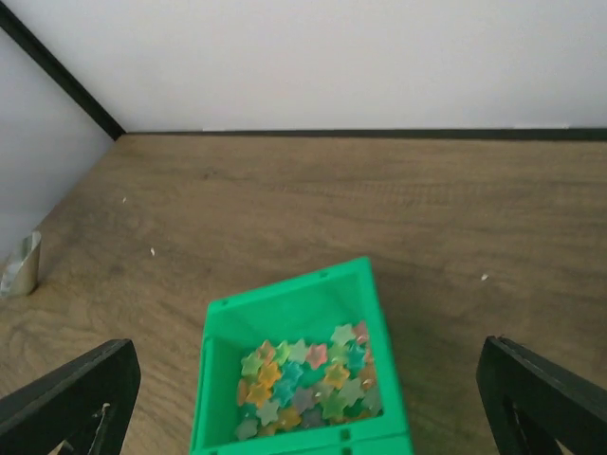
Operator: Camera-to-point (581, 300) range?
Robot: 0.272 m
Operator: Camera-to-point (276, 227) range?
Robot: 0.453 m
Operator: Camera-to-point (539, 225) range?
Robot: 0.320 m
Operator: Camera-to-point (529, 335) range?
Robot: 0.273 m
Operator: Camera-to-point (136, 201) range?
Robot: 0.635 m
